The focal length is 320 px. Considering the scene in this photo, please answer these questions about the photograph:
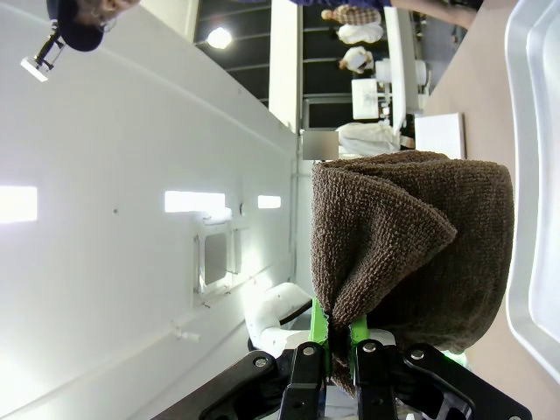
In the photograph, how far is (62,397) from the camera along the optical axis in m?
1.436

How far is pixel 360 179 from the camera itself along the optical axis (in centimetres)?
11.1

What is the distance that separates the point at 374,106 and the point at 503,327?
5.079 m

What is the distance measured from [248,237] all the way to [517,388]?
3996mm

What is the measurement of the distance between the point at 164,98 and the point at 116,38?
0.714m

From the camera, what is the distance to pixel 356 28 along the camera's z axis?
4643 millimetres

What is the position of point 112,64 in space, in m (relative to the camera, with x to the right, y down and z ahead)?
(-1.153, -1.096, 1.868)

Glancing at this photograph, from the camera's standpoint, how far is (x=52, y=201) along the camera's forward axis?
1.517 m

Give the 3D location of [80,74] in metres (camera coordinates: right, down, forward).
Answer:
(-1.239, -0.920, 1.621)

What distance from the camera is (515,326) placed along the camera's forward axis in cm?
25.3

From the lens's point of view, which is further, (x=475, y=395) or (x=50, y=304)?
(x=50, y=304)

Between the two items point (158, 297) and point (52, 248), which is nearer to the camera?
point (52, 248)

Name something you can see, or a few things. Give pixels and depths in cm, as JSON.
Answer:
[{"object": "cloth", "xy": [411, 237], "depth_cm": 10.7}]

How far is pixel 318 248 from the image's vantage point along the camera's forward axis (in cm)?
12.1

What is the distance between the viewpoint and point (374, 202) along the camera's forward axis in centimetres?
11.0

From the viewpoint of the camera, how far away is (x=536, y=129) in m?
0.257

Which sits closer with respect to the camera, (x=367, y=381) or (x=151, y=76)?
(x=367, y=381)

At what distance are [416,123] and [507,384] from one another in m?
0.533
